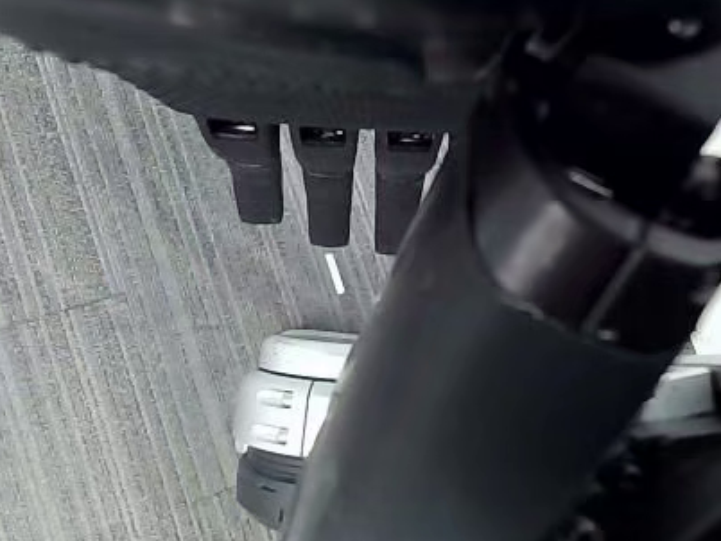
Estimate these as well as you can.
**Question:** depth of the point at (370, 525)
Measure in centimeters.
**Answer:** around 6.9 cm

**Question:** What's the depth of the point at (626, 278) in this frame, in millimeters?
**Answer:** around 44 mm

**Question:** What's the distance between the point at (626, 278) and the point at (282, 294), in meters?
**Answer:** around 0.558 m

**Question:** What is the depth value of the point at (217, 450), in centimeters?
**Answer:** around 57.4 cm

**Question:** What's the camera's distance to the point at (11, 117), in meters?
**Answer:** around 0.551 m

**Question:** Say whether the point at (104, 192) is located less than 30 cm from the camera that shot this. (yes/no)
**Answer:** no

